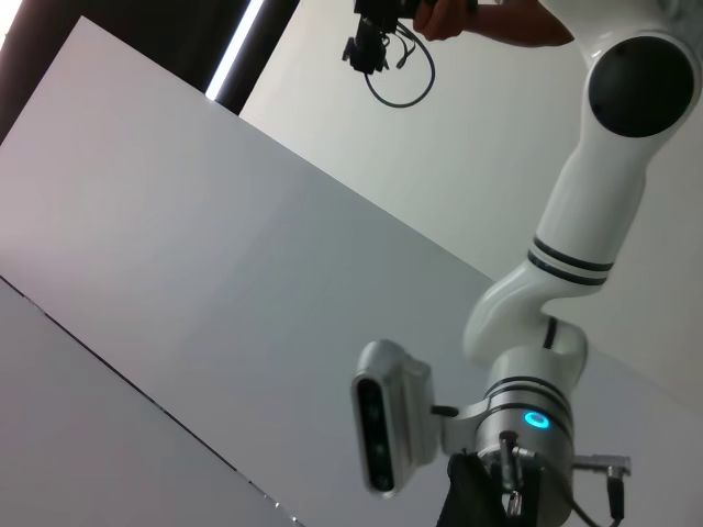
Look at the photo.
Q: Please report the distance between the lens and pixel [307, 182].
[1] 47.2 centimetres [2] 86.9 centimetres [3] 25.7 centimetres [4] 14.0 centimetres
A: [2] 86.9 centimetres
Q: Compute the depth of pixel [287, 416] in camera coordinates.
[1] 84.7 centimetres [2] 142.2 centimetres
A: [1] 84.7 centimetres
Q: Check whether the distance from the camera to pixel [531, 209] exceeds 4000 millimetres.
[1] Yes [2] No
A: [2] No
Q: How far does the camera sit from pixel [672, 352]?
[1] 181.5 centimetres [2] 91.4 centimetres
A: [1] 181.5 centimetres
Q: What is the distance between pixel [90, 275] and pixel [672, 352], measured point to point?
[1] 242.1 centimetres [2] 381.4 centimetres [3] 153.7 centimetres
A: [3] 153.7 centimetres
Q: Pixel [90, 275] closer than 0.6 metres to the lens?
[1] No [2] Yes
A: [1] No
